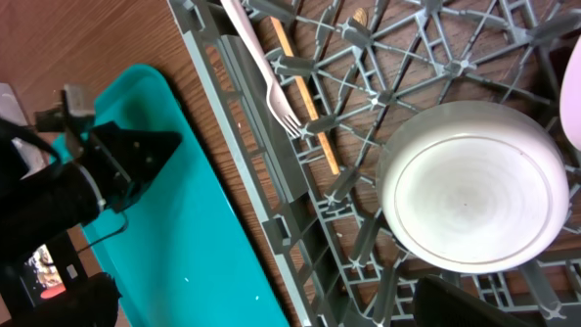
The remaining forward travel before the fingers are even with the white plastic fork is 23.2 cm.
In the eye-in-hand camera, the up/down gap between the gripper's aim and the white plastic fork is 0.7 cm up.
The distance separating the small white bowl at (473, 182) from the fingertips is 15.6 cm.
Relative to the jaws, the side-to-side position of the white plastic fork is 1.1 cm right.
